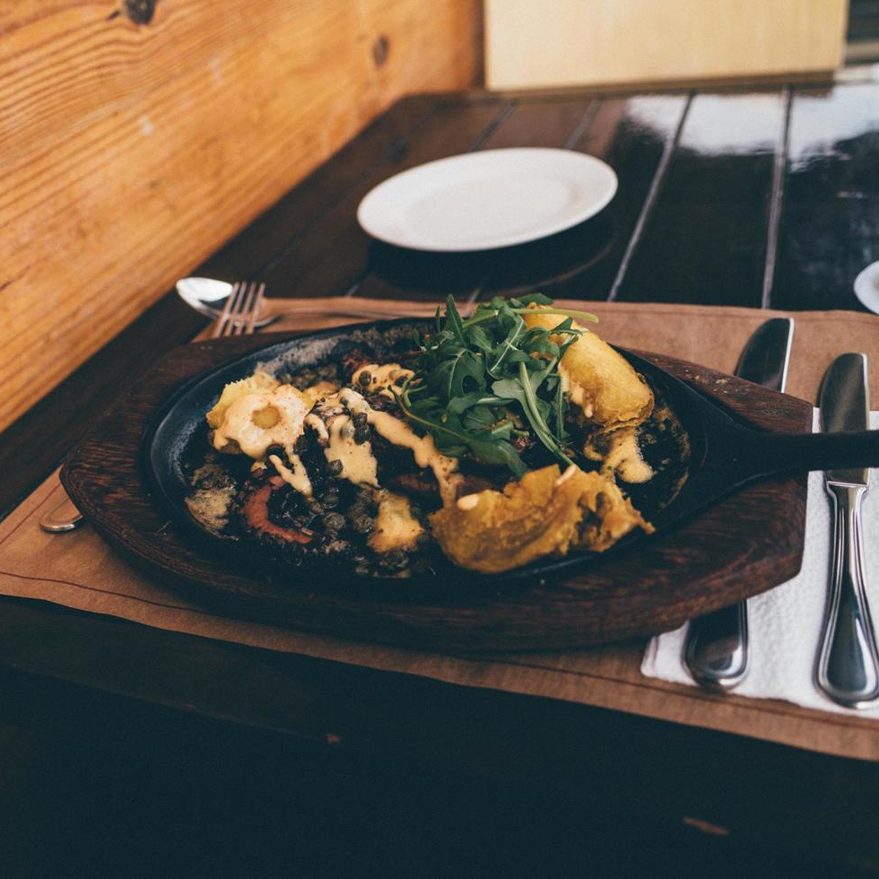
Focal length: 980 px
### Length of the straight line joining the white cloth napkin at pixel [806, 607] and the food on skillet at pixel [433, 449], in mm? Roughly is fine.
143 mm

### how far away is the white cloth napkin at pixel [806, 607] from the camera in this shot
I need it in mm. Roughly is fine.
332 mm

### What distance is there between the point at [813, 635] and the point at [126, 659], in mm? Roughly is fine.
244 mm

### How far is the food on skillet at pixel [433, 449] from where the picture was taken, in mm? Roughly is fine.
373 mm

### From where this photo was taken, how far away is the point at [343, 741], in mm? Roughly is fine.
328 mm

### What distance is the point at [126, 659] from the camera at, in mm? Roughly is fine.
366 mm

